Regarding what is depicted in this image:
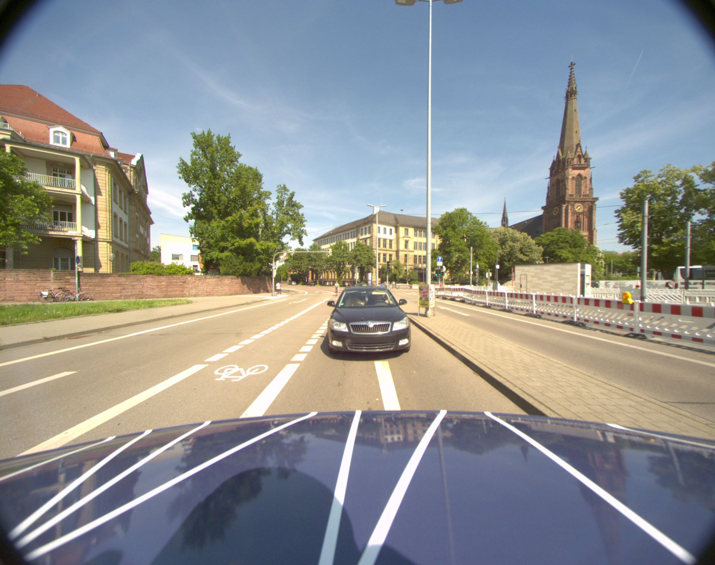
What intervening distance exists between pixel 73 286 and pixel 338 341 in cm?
2528

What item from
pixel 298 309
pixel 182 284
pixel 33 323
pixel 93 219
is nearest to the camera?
pixel 33 323

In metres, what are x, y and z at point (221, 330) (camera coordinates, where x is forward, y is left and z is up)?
(9.47, 5.19, -1.68)

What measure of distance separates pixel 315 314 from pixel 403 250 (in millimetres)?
68430

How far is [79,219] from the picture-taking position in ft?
83.5

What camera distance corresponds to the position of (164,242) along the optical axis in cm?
7267

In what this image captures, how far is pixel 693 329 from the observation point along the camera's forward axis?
10.0m

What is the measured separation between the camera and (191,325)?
10.7 m

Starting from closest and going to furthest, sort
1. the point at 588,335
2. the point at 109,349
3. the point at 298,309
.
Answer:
the point at 109,349 < the point at 588,335 < the point at 298,309

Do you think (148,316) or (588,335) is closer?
(588,335)

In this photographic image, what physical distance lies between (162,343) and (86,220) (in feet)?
108

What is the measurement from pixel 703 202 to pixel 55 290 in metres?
78.9

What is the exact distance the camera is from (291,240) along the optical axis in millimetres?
35265

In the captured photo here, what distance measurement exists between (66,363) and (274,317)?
7.42 meters

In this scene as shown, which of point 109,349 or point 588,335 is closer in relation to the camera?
point 109,349

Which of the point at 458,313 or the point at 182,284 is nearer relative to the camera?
the point at 458,313

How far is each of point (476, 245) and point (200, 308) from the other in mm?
64506

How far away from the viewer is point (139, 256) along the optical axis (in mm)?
41455

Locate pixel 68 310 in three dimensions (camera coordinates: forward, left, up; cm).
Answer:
(1270, 1468, -125)

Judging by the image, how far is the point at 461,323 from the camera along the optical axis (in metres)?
9.88

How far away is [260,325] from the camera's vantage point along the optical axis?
10.1 metres

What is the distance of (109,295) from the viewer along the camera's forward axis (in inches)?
797

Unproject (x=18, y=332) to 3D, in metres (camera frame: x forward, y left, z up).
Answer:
(8.49, 11.53, -1.57)
